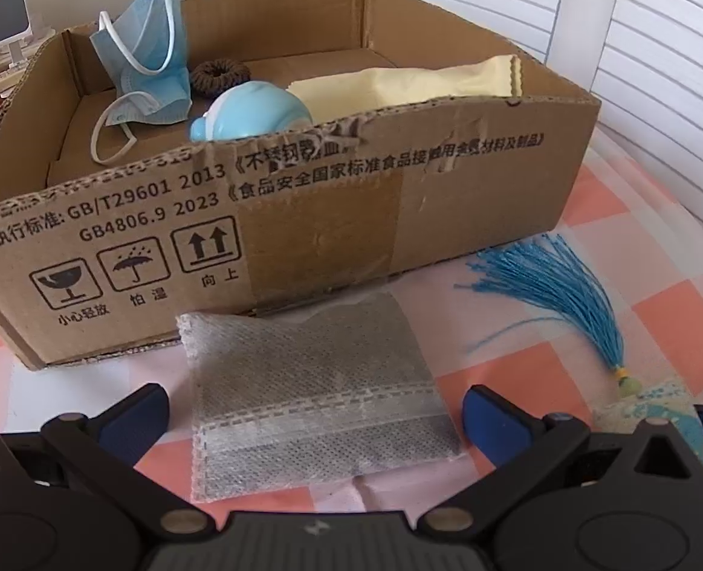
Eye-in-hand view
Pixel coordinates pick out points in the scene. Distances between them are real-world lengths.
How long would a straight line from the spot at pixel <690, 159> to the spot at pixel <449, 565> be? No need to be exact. 16 inches
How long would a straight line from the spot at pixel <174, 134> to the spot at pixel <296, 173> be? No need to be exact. 6 inches
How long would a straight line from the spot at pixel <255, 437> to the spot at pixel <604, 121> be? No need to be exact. 16 inches
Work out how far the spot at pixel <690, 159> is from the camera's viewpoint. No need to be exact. 12 inches
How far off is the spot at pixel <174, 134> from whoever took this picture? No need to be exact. 9 inches
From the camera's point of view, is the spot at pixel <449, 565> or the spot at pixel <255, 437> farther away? the spot at pixel <255, 437>
